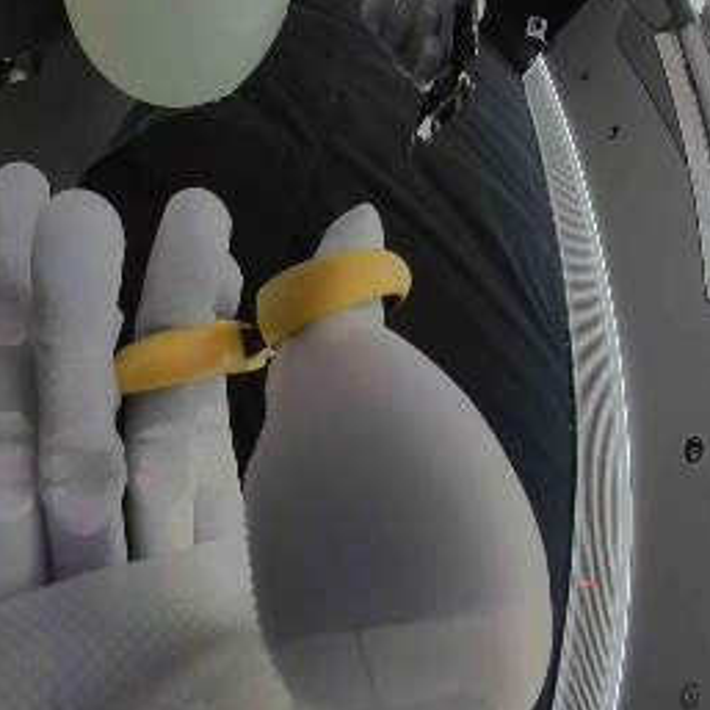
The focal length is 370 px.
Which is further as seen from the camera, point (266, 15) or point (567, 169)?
point (567, 169)

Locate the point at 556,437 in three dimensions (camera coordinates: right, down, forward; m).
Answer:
(0.829, 0.256, 1.429)

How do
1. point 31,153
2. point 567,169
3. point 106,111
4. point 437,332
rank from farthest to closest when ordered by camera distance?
1. point 567,169
2. point 437,332
3. point 106,111
4. point 31,153

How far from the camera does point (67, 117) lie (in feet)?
0.813

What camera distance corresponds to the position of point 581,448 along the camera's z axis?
1.425m

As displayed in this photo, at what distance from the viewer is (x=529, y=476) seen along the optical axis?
1.277 m

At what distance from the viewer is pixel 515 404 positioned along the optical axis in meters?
1.324

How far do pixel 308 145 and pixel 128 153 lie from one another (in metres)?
0.519

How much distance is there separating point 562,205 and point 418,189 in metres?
1.120

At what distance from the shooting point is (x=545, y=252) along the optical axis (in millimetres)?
1775

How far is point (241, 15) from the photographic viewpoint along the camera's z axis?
17.5 centimetres

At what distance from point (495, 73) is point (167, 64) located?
8.601 ft

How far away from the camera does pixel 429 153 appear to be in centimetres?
139.1

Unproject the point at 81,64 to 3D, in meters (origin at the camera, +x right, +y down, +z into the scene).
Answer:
(-0.232, -0.221, 0.235)

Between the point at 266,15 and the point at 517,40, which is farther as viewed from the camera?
the point at 517,40

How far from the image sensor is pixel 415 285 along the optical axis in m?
1.149

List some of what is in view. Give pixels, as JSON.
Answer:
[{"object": "yellow handles", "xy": [308, 296]}]

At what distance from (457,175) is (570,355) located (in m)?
0.824
